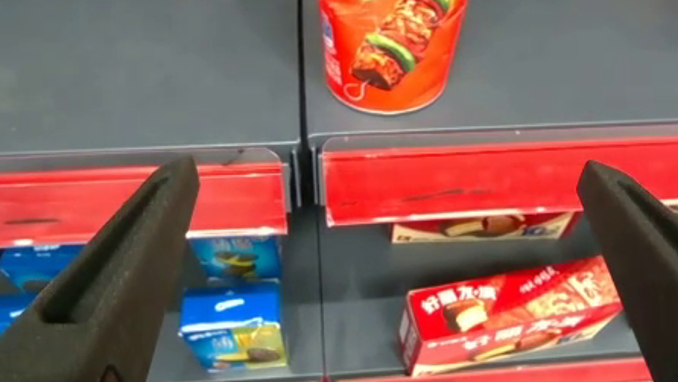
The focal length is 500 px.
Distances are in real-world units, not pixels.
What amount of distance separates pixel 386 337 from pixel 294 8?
0.351 metres

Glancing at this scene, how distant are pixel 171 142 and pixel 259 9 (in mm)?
106

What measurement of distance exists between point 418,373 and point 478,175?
0.314 meters

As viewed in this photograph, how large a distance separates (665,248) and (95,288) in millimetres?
101

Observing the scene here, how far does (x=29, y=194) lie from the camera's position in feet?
0.784

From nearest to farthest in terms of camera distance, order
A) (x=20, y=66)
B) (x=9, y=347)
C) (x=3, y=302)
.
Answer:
(x=9, y=347) → (x=20, y=66) → (x=3, y=302)

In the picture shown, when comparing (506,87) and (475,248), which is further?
(475,248)

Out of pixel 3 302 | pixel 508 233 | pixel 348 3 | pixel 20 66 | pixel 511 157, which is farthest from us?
pixel 508 233

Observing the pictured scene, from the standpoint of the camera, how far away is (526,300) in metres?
0.453

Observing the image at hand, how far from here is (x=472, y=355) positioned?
466mm

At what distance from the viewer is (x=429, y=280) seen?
554mm

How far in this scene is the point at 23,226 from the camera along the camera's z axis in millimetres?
244

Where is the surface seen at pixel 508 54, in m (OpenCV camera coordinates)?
(0.092, -0.074, 0.265)

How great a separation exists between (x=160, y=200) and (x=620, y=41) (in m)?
0.268

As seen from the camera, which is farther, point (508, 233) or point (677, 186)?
point (508, 233)

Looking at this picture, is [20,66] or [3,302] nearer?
[20,66]

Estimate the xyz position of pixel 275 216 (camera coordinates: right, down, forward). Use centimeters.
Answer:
(-3.0, 1.2, 24.1)

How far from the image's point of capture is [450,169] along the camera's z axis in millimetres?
236

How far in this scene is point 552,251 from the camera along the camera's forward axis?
22.25 inches

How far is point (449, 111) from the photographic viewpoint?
24.3cm

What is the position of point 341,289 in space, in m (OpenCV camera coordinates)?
(0.003, 0.109, 0.550)

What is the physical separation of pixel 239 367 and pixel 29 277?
0.211 meters

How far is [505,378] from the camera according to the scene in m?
0.503
